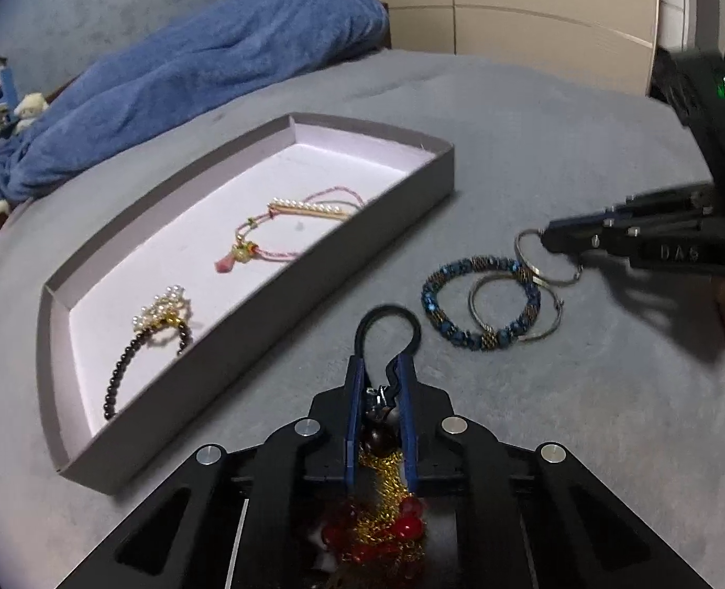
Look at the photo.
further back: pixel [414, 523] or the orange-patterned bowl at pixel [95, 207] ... not in view
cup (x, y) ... no cup visible
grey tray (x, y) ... [288, 306]
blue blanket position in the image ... [198, 70]
